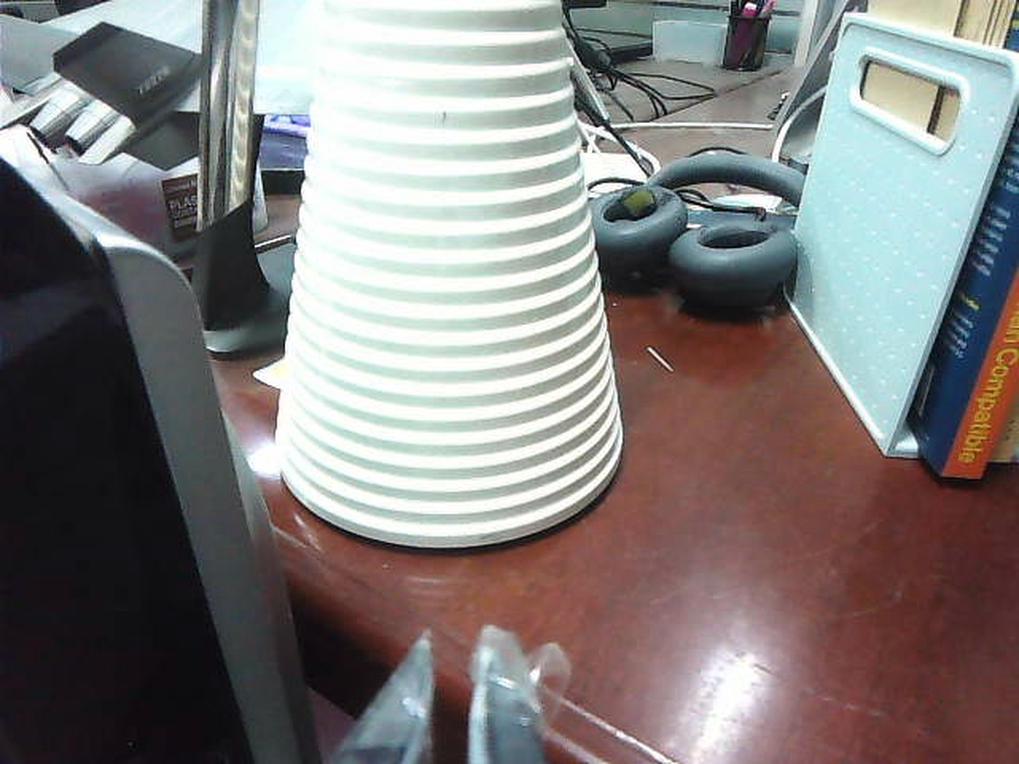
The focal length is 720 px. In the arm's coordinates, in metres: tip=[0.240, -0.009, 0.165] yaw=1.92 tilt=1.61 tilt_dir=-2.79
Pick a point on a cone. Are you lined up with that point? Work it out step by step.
Cone: at (454, 269)
Spot straight below the gripper: below the picture
Error right in the picture ≈ -0.017 m
Error up in the picture ≈ 0.184 m
Picture right, in the arm's axes = (cos(yaw), sin(yaw)) = (cos(1.92), sin(1.92)) = (-0.342, 0.940)
Picture up, in the arm's axes = (-sin(yaw), cos(yaw)) = (-0.940, -0.342)
Move = error right × picture right + error up × picture up = -0.017 × (-0.342, 0.940) + 0.184 × (-0.940, -0.342) = (-0.167, -0.079) m
Target = tip + move = (0.240, -0.009) + (-0.167, -0.079) = (0.073, -0.088) m
Distance to move = √((-0.167)² + (-0.079)²) = 0.185 m
Lined up (within 0.02 m)? 0.185 ≥ 0.02, so no
